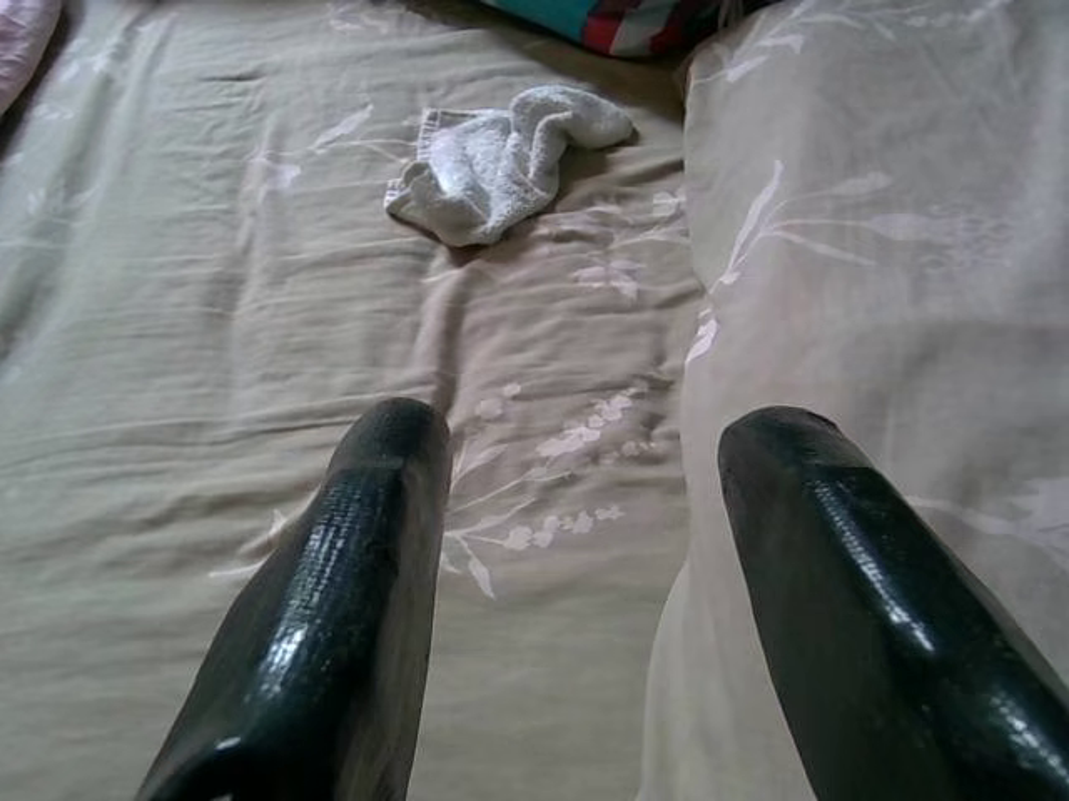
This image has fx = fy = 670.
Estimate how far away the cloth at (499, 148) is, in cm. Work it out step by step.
Actual span ~ 18.4 cm
Endpoints: (409, 222), (575, 87)
Apparent span = sqrt((575 - 409)**2 + (222 - 87)**2) = 214 px
Depth = focal length * actual span / apparent span = 670 * 18.4 / 214 = 57.6 cm
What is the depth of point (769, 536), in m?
0.088
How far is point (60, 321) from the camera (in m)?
0.496
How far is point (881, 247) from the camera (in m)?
0.327
